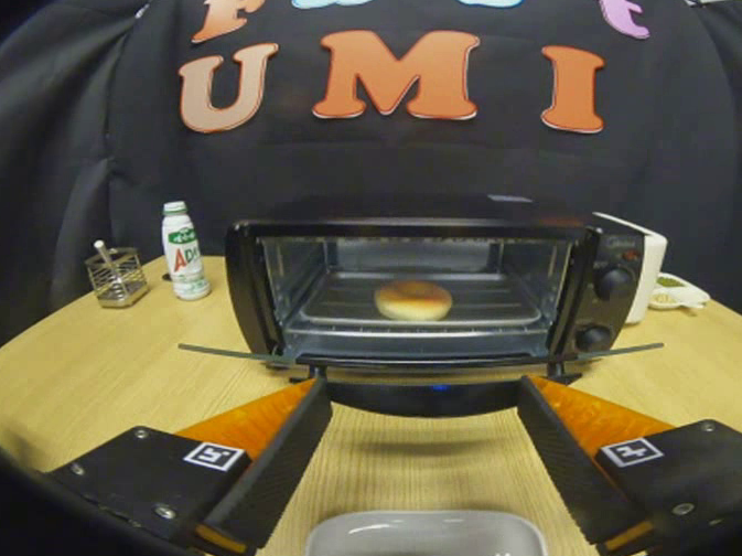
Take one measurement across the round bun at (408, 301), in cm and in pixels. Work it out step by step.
Actual span ~ 7.8 cm
Edge pixels: (375, 301), (452, 301)
Span in the image = 452 - 375 = 77 px
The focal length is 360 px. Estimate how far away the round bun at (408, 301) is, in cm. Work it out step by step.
Depth = focal length * actual span / span in the image = 360 * 7.8 / 77 = 36.5 cm
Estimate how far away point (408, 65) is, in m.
0.751
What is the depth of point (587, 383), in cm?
33.5
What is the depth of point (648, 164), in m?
0.795
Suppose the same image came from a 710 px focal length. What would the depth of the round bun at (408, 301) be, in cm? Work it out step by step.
Depth = focal length * actual span / span in the image = 710 * 7.8 / 77 = 71.9 cm
